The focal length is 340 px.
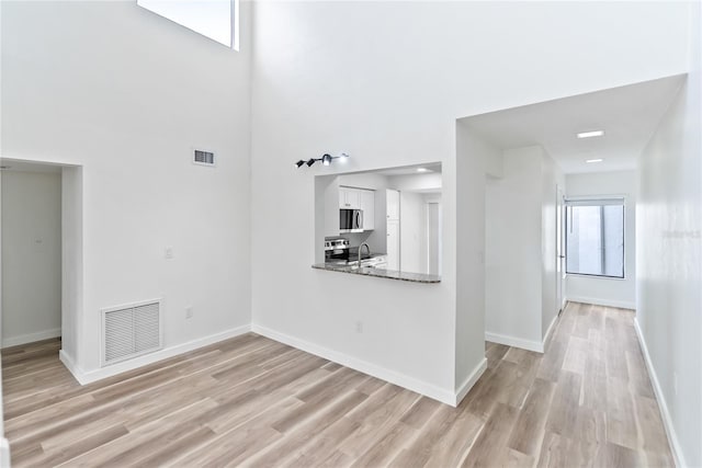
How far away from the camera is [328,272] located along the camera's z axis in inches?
154

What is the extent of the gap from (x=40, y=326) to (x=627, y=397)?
6.66 m

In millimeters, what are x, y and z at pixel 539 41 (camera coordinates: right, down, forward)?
(1361, -1397, 2459)

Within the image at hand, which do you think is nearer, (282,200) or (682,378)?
(682,378)

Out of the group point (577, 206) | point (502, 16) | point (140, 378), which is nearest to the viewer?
point (502, 16)

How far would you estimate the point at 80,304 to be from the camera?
11.0ft

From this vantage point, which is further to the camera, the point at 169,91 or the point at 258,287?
the point at 258,287

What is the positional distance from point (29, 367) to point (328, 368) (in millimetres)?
3148

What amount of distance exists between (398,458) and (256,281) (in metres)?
3.12

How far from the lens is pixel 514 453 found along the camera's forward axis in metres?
2.34

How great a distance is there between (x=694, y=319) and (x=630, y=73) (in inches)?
59.9

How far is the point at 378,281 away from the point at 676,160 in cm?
249

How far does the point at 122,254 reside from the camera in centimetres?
357

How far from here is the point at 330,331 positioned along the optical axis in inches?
154

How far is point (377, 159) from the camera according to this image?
11.2ft

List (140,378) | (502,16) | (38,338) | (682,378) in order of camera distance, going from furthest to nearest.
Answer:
(38,338), (140,378), (502,16), (682,378)

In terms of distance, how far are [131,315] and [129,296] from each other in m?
0.20

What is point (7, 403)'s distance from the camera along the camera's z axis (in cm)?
290

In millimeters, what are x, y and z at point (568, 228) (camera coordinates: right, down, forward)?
(4357, -110, 6801)

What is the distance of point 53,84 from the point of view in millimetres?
3105

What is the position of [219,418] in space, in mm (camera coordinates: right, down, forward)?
(-1063, 1494, 2756)

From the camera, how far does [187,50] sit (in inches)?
160

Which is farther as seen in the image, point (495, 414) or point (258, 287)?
point (258, 287)
